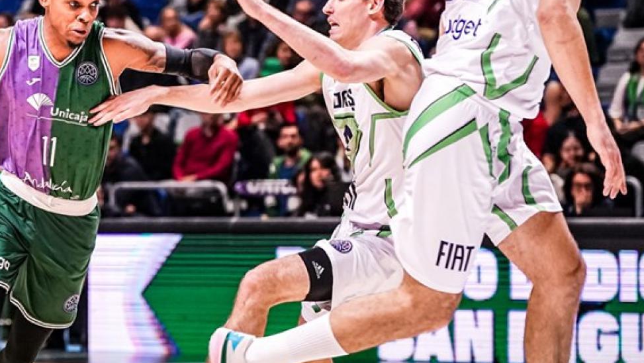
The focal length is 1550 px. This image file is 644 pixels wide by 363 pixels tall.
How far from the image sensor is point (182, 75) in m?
5.93

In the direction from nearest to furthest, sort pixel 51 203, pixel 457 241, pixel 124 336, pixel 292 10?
pixel 457 241 → pixel 51 203 → pixel 124 336 → pixel 292 10

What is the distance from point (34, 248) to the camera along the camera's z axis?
581cm

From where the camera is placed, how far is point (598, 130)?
4.66 m

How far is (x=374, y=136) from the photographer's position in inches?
222

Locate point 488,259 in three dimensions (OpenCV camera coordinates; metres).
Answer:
(1.10, 0.52, 10.36)

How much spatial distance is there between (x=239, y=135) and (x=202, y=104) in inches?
289

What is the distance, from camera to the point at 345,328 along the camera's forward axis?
4.83 m

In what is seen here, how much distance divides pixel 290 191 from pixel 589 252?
8.19 ft

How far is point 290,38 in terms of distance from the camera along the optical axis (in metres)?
4.83

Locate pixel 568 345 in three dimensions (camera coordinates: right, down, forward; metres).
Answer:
(0.78, 0.52, 4.95)

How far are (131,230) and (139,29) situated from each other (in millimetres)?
3496

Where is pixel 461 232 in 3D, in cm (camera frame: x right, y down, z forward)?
(42, 15, 469)

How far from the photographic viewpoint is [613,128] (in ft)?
38.5

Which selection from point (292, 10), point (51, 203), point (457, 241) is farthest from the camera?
point (292, 10)

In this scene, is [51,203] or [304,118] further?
[304,118]

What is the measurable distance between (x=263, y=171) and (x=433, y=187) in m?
8.00

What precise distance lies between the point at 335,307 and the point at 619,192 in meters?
1.04

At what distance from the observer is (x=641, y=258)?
10.1 metres

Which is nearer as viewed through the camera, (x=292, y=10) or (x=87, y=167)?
(x=87, y=167)

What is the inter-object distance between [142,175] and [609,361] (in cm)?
451

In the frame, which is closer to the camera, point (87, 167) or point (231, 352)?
point (231, 352)

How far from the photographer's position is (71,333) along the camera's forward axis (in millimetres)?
12194
